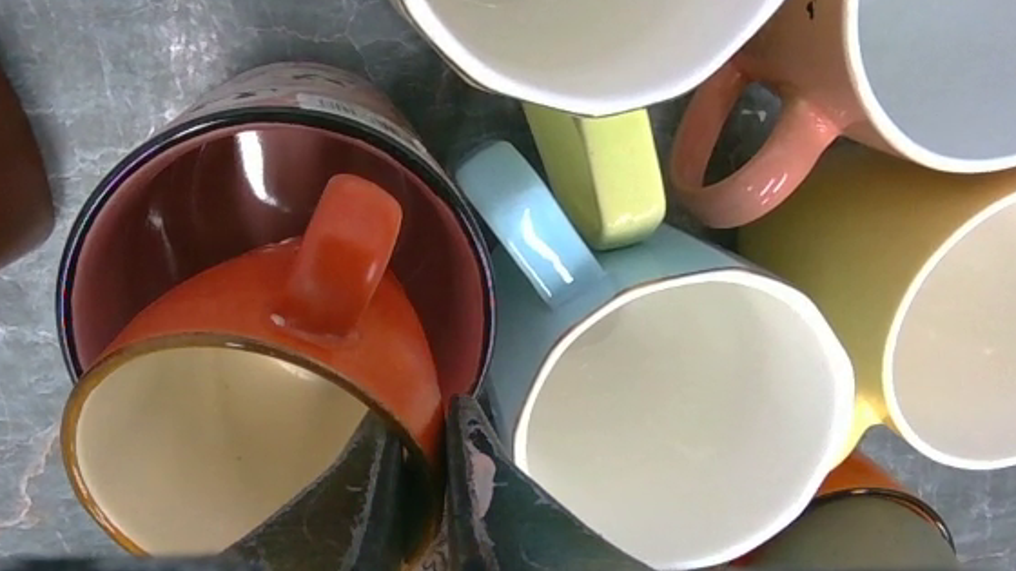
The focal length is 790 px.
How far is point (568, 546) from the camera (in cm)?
8.0
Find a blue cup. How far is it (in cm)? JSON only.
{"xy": [670, 381], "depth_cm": 24.2}
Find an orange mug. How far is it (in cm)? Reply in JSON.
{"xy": [216, 408], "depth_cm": 15.3}
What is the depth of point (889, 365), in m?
0.195
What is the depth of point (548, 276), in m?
0.176
